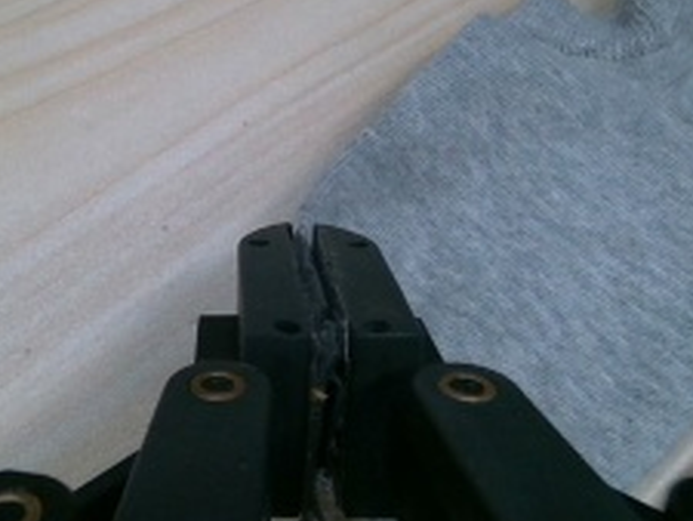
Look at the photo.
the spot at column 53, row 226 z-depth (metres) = 0.116
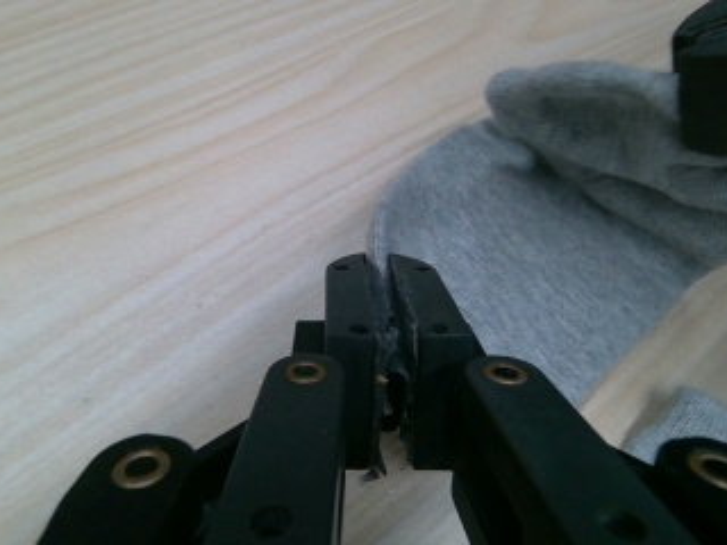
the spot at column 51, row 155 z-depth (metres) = 0.133
